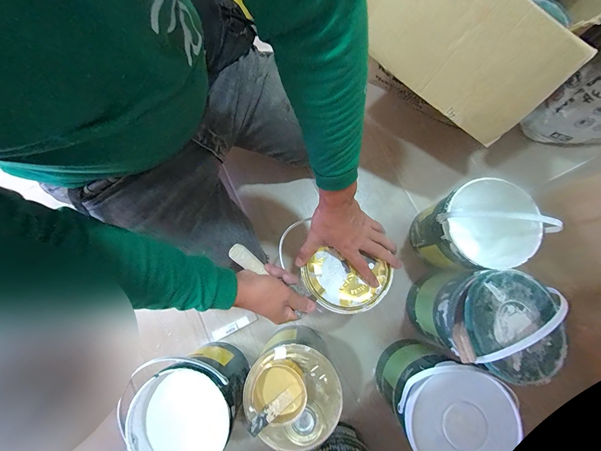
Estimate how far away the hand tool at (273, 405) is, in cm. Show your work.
Edge pixels: (248, 426), (305, 391)
Physical size across the line of sight ≈ 10.5 cm
Size in the image = √((305 - 248)² + (426 - 391)²) = 67 px
Focal length ≈ 280 px
Distance = focal length × physical size / size in the image = 280 × 10.5 / 67 = 43.9 cm
